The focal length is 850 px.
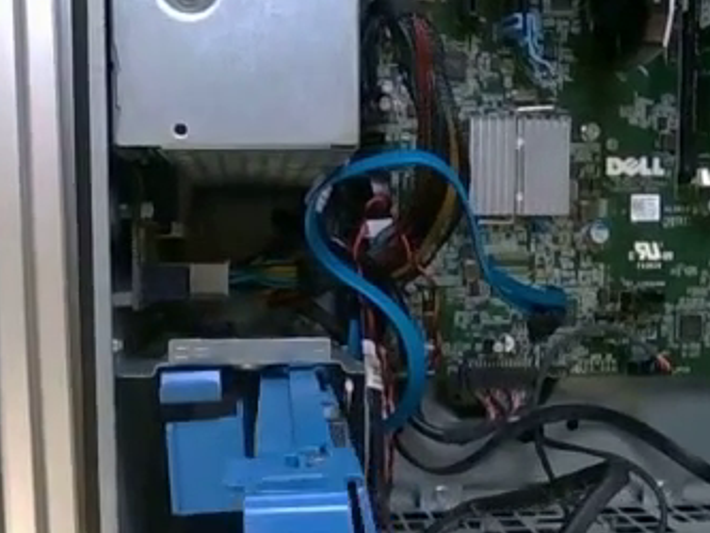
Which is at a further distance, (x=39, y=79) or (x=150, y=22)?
(x=39, y=79)

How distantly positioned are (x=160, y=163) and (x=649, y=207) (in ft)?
0.758

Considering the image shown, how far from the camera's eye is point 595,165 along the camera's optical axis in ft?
1.250

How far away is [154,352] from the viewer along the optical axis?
0.242 m

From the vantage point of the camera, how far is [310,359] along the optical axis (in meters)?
0.228

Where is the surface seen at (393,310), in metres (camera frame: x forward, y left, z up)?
(0.266, -0.012, -0.014)

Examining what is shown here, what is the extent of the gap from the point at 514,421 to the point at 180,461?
0.191 m

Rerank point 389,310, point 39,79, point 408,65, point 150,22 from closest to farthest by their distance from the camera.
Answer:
point 150,22
point 389,310
point 408,65
point 39,79

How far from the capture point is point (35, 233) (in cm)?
37.1

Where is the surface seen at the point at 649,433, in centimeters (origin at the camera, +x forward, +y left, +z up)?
(39.4, -13.5, -7.8)

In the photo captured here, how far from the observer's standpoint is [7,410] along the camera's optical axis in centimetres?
36.8

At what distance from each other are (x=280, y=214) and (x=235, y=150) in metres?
0.139

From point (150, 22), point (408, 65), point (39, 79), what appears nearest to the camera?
point (150, 22)

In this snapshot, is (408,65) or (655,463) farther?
(655,463)

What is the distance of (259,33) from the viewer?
217mm

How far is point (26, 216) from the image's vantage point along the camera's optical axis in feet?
1.215

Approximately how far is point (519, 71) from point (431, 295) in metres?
0.103

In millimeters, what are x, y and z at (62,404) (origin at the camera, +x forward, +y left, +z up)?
(372, 133, -62)

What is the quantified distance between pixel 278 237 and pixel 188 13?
0.499ft

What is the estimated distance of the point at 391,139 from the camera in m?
0.355

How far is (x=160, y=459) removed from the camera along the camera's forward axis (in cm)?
23.3

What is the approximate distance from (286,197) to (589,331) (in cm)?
14.7

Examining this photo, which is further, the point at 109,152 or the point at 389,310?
the point at 389,310
